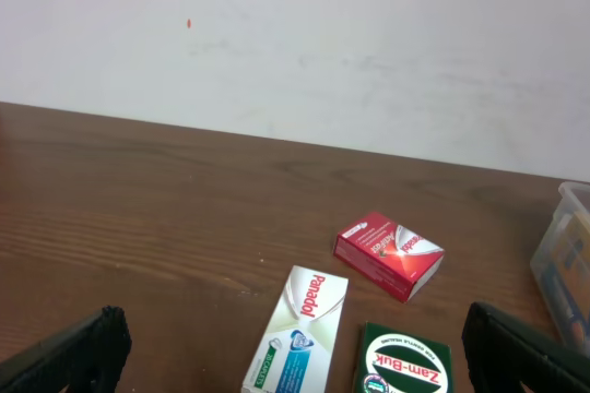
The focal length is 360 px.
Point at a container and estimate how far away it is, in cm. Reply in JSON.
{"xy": [582, 263], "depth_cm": 30.2}
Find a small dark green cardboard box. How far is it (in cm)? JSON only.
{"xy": [402, 359], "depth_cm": 25.0}
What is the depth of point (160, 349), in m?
0.263
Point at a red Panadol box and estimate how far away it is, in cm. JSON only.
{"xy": [396, 257], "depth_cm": 33.8}
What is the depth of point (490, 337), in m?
0.078
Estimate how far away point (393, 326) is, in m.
0.305
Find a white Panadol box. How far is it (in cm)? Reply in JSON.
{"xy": [288, 370], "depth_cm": 23.1}
